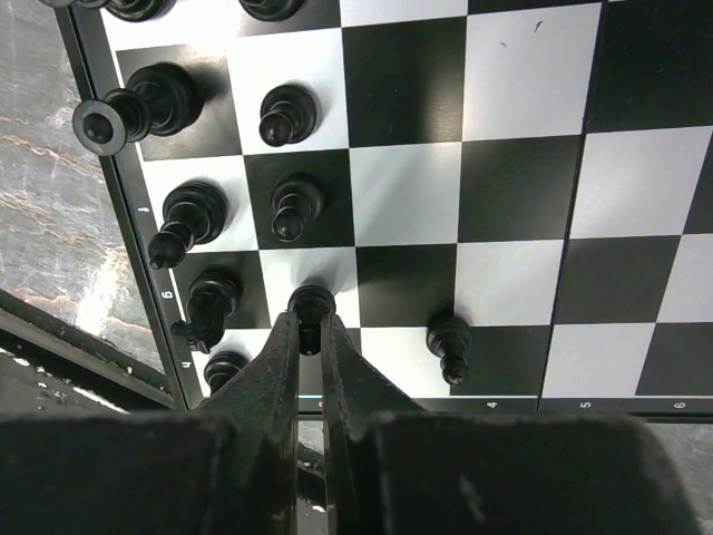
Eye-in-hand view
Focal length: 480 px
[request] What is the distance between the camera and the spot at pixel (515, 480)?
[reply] 32 millimetres
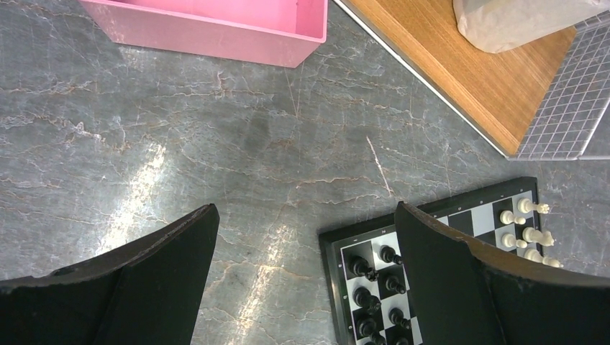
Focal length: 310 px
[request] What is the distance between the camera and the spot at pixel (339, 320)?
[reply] 299 millimetres
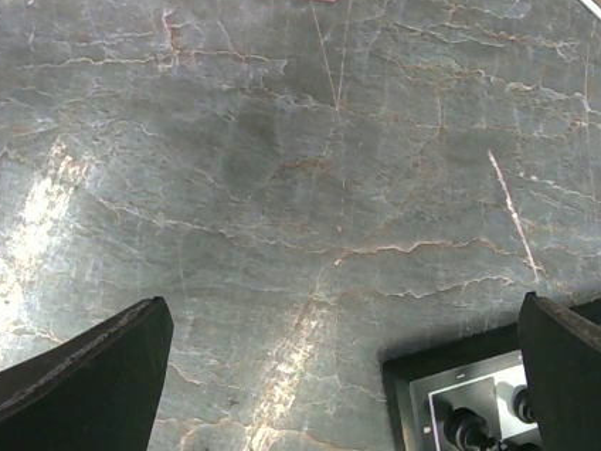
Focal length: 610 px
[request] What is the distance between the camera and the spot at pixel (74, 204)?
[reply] 240 millimetres
